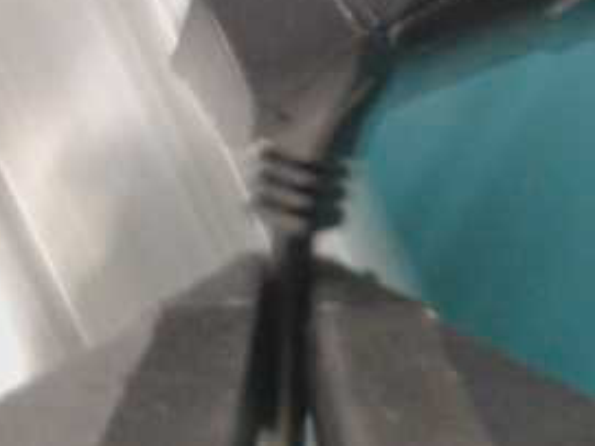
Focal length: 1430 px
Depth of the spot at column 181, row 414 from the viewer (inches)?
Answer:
approx. 4.1 in
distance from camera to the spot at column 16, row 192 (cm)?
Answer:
approx. 19.5 cm
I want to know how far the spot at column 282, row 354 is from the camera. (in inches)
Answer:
approx. 5.4 in
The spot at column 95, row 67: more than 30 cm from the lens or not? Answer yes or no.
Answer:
no
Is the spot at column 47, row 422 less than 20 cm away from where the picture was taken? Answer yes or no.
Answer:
yes
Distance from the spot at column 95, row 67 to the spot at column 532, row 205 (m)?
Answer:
approx. 0.074 m
